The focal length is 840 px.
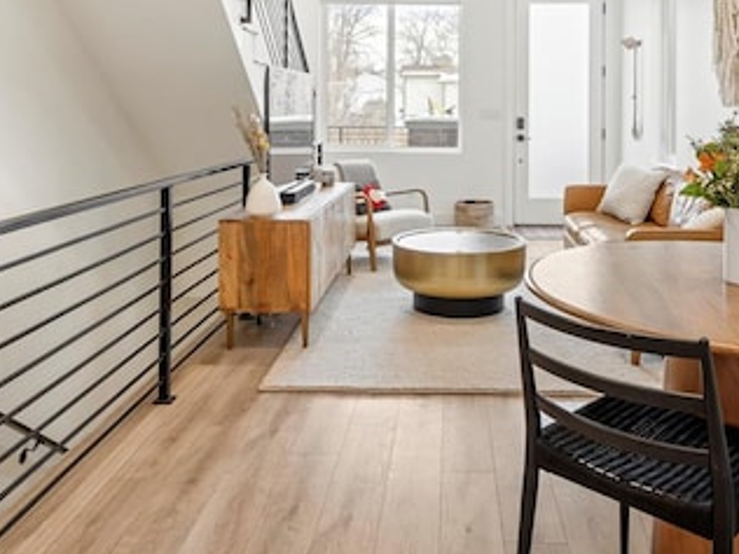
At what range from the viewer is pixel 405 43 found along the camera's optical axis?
812 cm

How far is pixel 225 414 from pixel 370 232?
9.08ft

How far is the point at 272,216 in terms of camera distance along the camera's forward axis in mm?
4030

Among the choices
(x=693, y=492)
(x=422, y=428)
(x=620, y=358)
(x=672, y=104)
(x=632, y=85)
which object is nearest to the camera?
(x=693, y=492)

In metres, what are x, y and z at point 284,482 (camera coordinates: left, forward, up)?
(0.26, 2.71, -0.63)

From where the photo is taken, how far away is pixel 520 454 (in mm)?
2872

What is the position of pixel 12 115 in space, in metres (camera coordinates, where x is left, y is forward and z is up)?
(1.78, 4.35, 0.82)

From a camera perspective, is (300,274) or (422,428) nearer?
(422,428)

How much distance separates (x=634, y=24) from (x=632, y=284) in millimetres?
6151

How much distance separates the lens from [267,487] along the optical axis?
268 cm

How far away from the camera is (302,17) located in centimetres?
807

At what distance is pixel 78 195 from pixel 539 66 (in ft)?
15.6

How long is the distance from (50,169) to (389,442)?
107 inches

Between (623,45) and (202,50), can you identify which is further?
(623,45)

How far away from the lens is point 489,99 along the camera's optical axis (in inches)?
316

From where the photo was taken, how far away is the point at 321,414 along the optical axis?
331 cm

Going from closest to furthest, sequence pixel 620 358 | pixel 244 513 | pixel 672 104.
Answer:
1. pixel 244 513
2. pixel 620 358
3. pixel 672 104

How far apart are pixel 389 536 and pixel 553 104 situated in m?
6.43

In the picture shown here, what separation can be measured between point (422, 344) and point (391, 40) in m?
4.81

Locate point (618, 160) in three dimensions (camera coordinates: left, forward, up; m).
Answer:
(-2.42, 7.95, 1.14)

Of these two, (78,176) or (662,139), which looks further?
(662,139)

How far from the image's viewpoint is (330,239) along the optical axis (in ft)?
15.5

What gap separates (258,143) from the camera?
4153 millimetres
